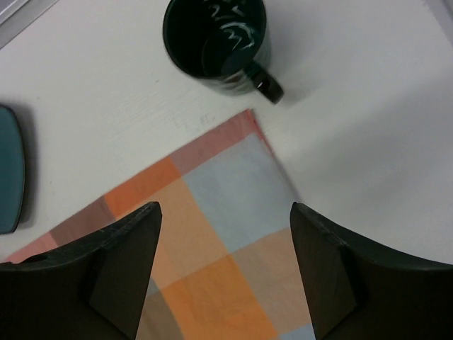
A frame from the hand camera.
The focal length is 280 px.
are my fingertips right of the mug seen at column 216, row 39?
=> Yes
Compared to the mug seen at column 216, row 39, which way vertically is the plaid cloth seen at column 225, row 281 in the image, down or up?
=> Down
